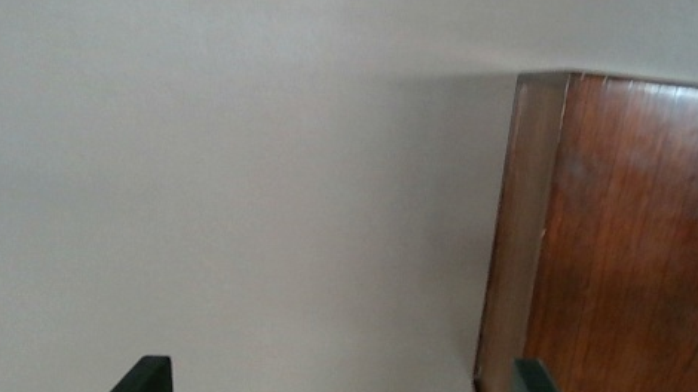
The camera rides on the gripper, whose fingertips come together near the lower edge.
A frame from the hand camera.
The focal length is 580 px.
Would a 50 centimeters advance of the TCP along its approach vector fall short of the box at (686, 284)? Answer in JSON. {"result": false}
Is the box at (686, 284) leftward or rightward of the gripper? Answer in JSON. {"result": "right"}
